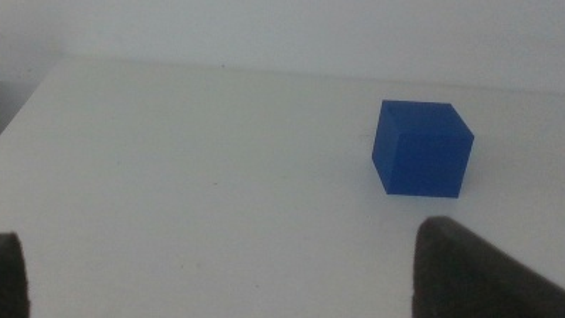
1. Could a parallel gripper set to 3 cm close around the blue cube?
No
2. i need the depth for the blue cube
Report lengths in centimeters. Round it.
~44 cm
